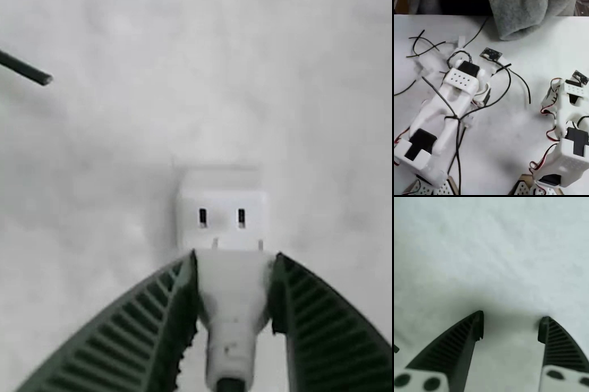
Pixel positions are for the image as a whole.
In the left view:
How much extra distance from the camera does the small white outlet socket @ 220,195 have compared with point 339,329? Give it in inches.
2.7 in.
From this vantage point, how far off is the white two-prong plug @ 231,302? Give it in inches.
4.7 in.
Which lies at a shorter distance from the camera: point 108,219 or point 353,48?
Point 353,48.
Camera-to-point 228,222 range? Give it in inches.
6.8 in.
